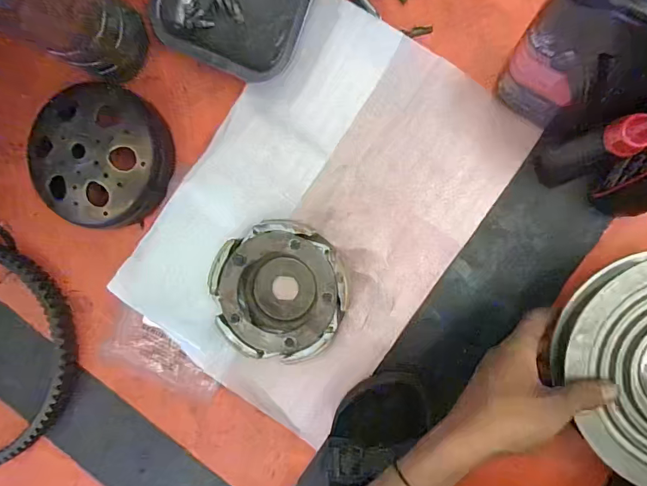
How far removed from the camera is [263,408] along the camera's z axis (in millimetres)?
463

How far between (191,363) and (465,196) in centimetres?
33.9

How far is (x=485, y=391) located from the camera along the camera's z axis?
30.6cm

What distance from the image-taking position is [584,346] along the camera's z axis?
0.315 meters

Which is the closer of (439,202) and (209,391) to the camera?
(439,202)

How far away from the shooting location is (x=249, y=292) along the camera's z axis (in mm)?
449

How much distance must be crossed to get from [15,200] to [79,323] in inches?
8.26

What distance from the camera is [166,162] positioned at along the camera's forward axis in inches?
18.59

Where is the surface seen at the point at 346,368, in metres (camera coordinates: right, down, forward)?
(0.024, 0.132, 0.445)

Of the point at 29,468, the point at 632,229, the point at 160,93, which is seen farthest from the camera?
the point at 29,468

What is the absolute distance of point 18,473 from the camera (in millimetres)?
545

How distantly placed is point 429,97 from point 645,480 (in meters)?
0.362

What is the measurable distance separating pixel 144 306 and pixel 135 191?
0.127 m

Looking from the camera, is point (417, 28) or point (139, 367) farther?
point (139, 367)

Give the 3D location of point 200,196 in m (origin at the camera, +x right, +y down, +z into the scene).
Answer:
(-0.133, -0.050, 0.459)

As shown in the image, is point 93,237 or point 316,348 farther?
point 93,237

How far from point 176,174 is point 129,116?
75mm

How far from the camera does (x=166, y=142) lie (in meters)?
0.474

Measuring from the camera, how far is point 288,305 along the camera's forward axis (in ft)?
1.480

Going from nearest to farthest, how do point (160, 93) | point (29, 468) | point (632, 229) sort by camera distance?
point (632, 229) → point (160, 93) → point (29, 468)

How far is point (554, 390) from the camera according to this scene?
0.960 feet

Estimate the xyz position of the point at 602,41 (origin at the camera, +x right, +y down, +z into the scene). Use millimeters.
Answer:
(178, -128, 269)

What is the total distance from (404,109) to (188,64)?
244mm
